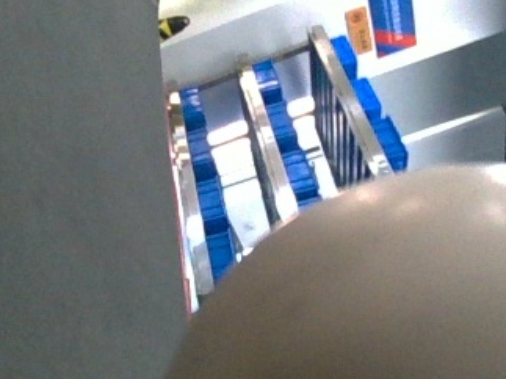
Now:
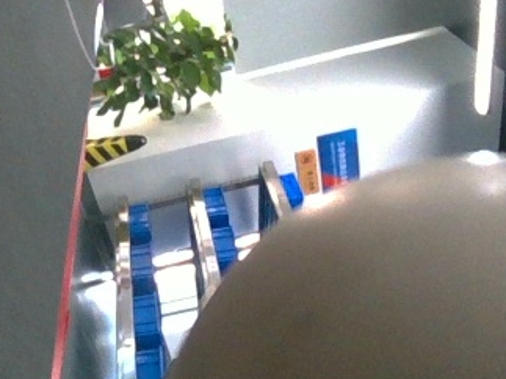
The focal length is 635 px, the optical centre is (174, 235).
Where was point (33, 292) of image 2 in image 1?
[165, 284]
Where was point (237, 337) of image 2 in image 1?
on the gripper
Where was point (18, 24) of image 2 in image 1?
[100, 11]
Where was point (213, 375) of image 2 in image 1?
on the gripper
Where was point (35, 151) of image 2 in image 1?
[138, 140]
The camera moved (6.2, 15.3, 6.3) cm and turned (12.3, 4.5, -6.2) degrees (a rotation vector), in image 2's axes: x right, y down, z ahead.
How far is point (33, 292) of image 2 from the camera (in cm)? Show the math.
Match in image 1: (165, 284)
Lens distortion: small
Without the rotation = (165, 284) rotated by (-12.3, -4.5, 6.2) degrees = (100, 422)
Shift in y = 422 − 292 = 130 px
Pixels from centre = 422 − 235 = 187 px
Depth = (focal length × move down − pixels from centre × move ahead) / shift = (635 × 15.3 − 187 × 6.3) / 130 = (9715.5 − 1178.1) / 130 = 8537.4 / 130 = 65.7 cm
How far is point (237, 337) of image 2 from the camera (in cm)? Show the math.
Match in image 1: it moves with the camera, so can't triangulate
Estimated depth ≈ 9.5 cm
